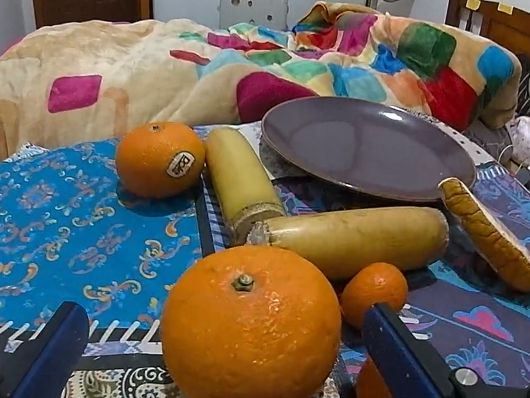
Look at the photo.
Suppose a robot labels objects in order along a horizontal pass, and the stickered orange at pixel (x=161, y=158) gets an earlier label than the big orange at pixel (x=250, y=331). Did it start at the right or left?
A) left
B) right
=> A) left
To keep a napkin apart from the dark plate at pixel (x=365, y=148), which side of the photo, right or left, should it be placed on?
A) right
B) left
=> B) left
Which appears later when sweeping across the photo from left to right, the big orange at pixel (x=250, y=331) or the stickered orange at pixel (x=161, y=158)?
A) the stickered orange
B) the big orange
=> B) the big orange
